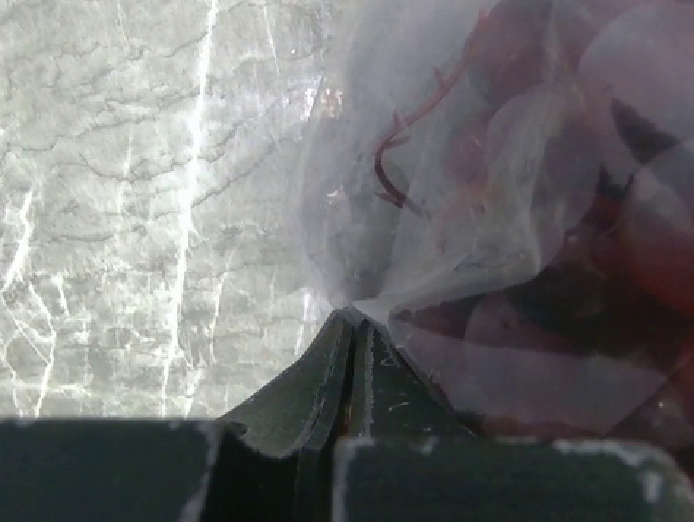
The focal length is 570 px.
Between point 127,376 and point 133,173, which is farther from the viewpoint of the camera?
point 127,376

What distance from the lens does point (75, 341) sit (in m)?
0.19

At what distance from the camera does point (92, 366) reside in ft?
0.64

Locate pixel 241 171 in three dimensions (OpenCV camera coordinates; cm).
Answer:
(-2.6, -2.2, 14.5)

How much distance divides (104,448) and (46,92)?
0.13 metres

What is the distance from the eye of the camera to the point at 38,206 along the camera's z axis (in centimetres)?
16.0

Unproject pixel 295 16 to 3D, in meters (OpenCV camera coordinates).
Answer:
(-0.011, -0.052, 0.121)

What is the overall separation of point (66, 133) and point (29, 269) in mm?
50

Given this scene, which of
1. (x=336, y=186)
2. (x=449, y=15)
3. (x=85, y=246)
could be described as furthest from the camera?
(x=85, y=246)

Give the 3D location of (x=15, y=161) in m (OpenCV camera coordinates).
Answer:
(-0.086, -0.026, 0.153)

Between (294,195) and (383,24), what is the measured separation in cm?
4.7

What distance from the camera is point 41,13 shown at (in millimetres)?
129

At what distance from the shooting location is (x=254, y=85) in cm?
13.1

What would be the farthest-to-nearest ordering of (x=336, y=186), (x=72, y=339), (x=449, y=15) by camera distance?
(x=72, y=339)
(x=336, y=186)
(x=449, y=15)

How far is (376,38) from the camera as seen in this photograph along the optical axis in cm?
12.1

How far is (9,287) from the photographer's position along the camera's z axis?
7.09 inches

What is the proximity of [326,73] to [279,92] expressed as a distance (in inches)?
0.47

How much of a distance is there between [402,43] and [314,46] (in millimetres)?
19

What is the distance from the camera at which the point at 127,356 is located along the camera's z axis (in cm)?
19.1

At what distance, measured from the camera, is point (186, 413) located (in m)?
0.20

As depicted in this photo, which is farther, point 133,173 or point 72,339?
point 72,339

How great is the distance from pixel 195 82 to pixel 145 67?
12 millimetres

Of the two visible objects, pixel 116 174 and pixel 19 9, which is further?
pixel 116 174
